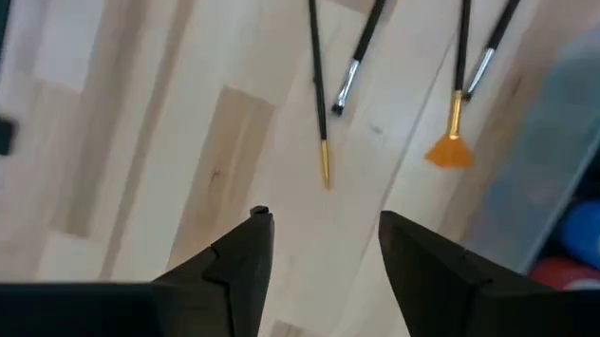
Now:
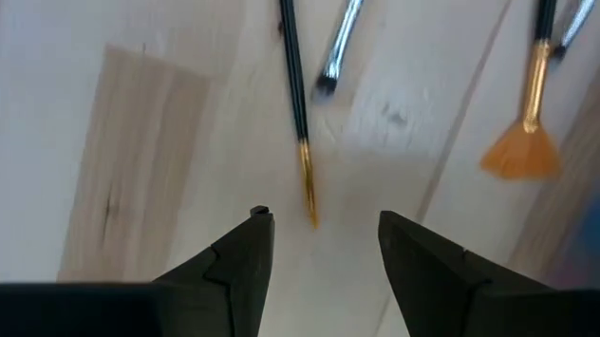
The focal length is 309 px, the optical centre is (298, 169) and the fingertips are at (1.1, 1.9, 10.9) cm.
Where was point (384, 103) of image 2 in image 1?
[370, 121]
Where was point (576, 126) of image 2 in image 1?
[481, 137]
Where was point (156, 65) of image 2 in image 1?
[247, 98]
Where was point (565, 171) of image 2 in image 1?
[476, 163]
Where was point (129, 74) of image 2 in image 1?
[232, 102]
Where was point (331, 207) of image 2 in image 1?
[338, 178]
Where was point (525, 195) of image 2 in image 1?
[452, 177]
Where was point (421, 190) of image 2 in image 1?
[391, 171]
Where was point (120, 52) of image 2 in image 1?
[228, 90]
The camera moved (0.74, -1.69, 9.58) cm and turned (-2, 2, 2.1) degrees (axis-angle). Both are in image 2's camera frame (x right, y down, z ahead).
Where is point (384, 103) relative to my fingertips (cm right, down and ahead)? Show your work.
In image 1: (370, 121)
Lens distortion: small
With the camera's turn undone = (370, 121) rotated by (2, -2, -2.1) degrees = (357, 108)
Parallax in x = 357 - 384 = -27 px
Pixels from centre = 357 - 298 = 59 px
Depth = (focal length * move right - pixels from centre * move ahead) / parallax = (309 * 0.74 - 59 * 9.58) / (-27) = (228.66 - 565.22) / (-27) = -336.56 / (-27) = 12.5 cm
Right of the camera = (x - centre x) * depth / focal length = (384 - 298) * 12.5 / 309 = 3.5 cm
Down from the camera = (y - centre y) * depth / focal length = (103 - 169) * 12.5 / 309 = -2.7 cm
Offset = (right, down, depth) - fingertips = (3.5, -2.7, 12.5) - (1.1, 1.9, 10.9) = (2.4, -4.6, 1.6) cm
Between the fingers? no
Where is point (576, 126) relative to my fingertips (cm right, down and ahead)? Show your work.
In image 1: (481, 137)
Lens distortion: small
With the camera's turn undone = (481, 137) rotated by (2, -2, -2.1) degrees = (466, 120)
Parallax in x = 466 - 576 = -110 px
Pixels from centre = 466 - 298 = 168 px
Depth = (focal length * move right - pixels from centre * move ahead) / parallax = (309 * 0.74 - 168 * 9.58) / (-110) = (228.66 - 1609.44) / (-110) = -1380.78 / (-110) = 12.6 cm
Right of the camera: about 11.5 cm
Down from the camera: about -1.7 cm
Offset = (right, down, depth) - fingertips = (11.5, -1.7, 12.6) - (1.1, 1.9, 10.9) = (10.4, -3.6, 1.7) cm
Between the fingers? no
